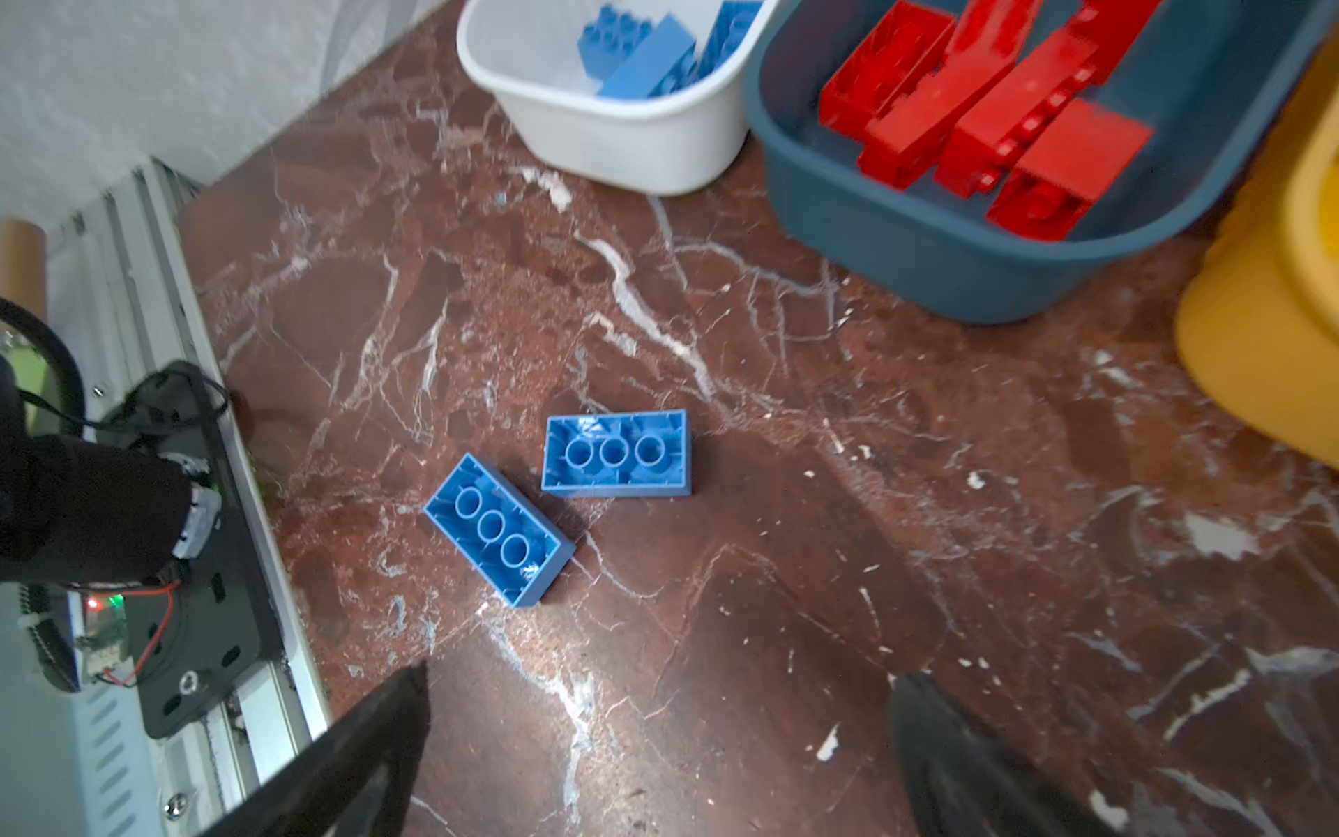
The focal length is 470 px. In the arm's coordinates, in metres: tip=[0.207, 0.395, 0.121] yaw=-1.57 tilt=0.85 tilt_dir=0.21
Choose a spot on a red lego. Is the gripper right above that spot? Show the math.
Red lego: pixel (1090, 144)
Spot straight below the gripper: (707, 648)
Offset right in the image ≈ 0.166 m
Offset up in the image ≈ 0.175 m
Image right, in the arm's axes = (cos(yaw), sin(yaw)) = (cos(-1.57), sin(-1.57)) = (0.001, -1.000)
Image up, in the arm's axes = (-sin(yaw), cos(yaw)) = (1.000, 0.001)
Move = offset right * image right + offset up * image up = 0.166 * (0.001, -1.000) + 0.175 * (1.000, 0.001) = (0.175, -0.166) m
Target = tip + move = (0.207, 0.395) + (0.175, -0.166) = (0.382, 0.229) m
Distance to move = sqrt(0.175^2 + (-0.166)^2) = 0.241 m
Lined up (within 0.02 m)? 0.241 >= 0.02, so no
